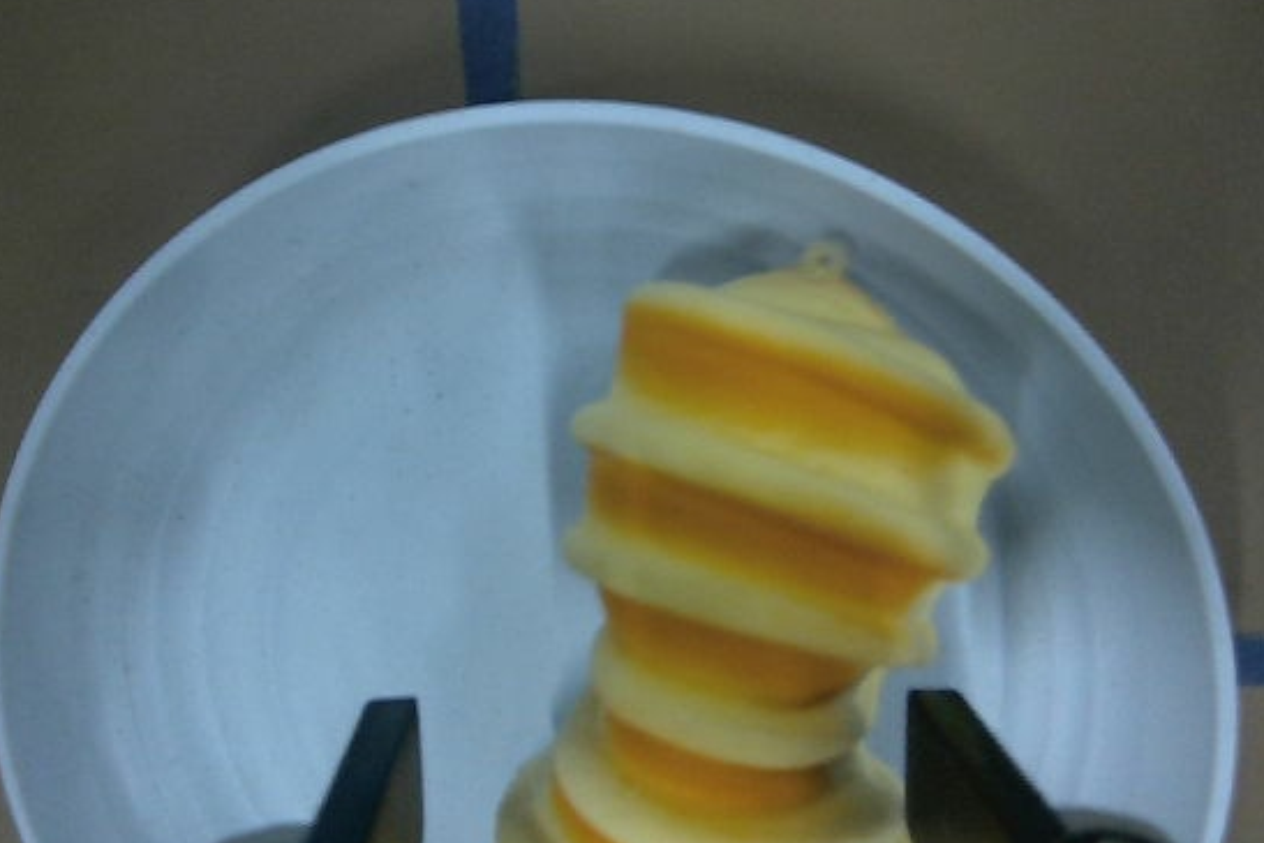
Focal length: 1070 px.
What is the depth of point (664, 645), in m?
0.148
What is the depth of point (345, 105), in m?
0.187
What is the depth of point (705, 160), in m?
0.158
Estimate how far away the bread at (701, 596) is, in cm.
14.9
